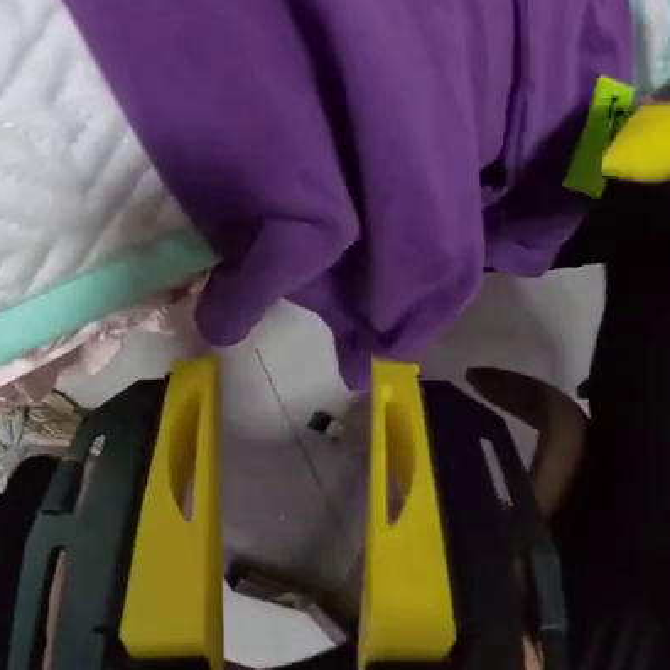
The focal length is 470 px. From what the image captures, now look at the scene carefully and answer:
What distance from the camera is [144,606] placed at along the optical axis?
0.061 metres

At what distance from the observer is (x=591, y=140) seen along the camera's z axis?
188 mm

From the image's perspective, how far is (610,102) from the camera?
0.174 metres

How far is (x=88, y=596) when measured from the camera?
61 mm

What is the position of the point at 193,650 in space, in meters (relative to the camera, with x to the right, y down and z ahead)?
(-0.020, 0.045, 0.057)

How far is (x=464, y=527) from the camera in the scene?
0.258 ft

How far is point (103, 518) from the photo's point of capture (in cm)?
7.4

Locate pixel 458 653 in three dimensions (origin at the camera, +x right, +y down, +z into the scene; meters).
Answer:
(0.019, 0.046, 0.059)

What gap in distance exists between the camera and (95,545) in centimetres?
6.9

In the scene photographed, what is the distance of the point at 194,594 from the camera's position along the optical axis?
0.064 m

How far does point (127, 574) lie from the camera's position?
6.6 centimetres
